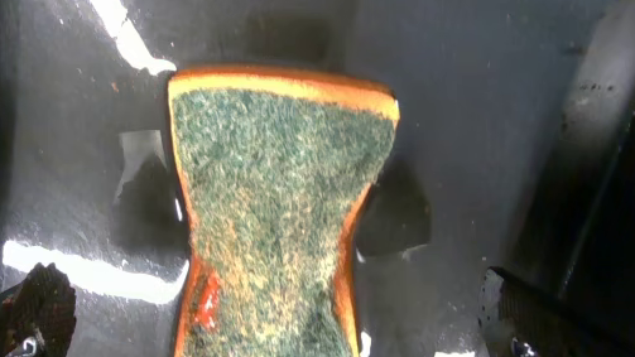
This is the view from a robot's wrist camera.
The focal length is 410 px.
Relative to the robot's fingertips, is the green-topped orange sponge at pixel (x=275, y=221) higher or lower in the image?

higher

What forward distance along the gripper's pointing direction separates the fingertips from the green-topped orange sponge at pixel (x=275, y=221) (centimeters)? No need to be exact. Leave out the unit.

1

